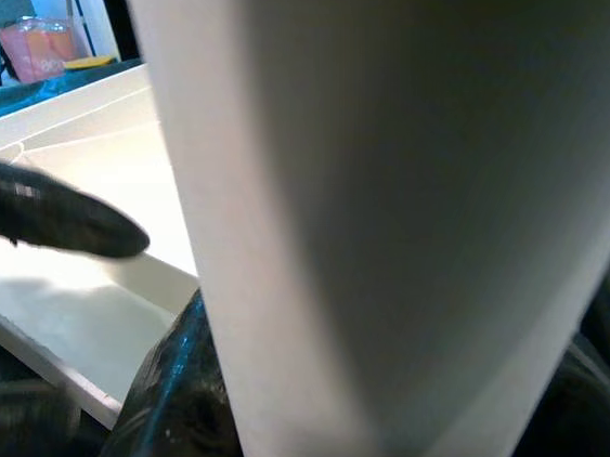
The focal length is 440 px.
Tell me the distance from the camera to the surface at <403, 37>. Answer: 4.1 centimeters.
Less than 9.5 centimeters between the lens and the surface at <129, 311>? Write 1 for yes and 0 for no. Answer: 0
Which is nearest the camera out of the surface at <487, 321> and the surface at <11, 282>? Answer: The surface at <487, 321>.
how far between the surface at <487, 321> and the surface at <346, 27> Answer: 3.9 centimeters.
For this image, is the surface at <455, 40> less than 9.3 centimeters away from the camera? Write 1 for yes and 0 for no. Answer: 1
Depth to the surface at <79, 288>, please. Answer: 20.4 centimeters.
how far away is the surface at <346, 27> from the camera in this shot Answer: 4.1 centimeters.
